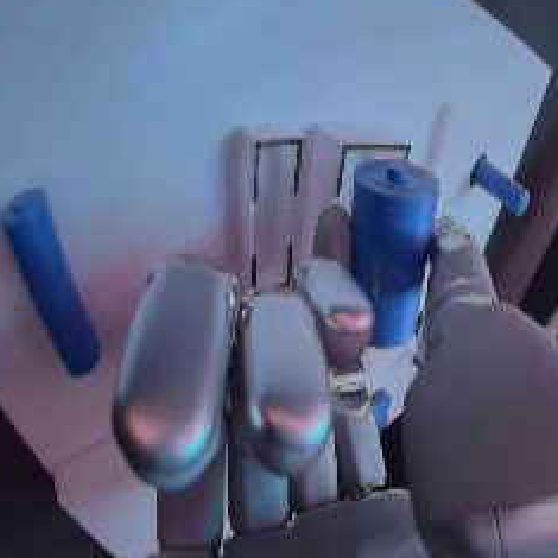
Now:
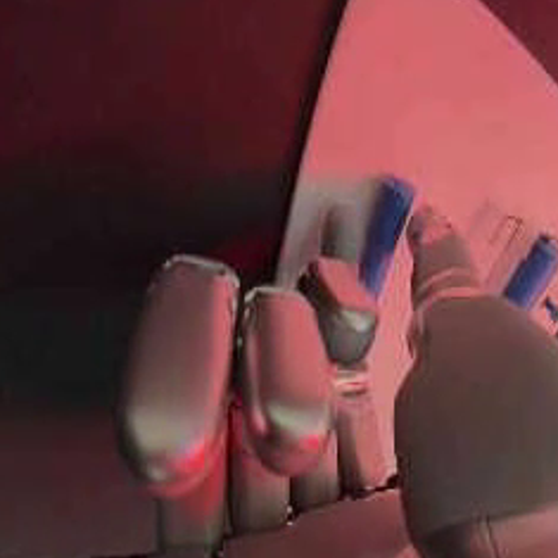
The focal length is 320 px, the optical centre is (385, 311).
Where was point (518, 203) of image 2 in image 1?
[305, 115]
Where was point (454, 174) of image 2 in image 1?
[141, 129]
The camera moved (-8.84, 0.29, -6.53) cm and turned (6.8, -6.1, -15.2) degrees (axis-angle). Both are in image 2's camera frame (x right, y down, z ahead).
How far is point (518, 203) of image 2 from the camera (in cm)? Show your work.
Same point in image 1: (305, 115)
Lens distortion: too large to triangulate
Estimated depth ~ 19.0 cm
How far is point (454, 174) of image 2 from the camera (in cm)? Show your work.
Same point in image 1: (141, 129)
Lens distortion: too large to triangulate
Estimated depth ~ 15.4 cm
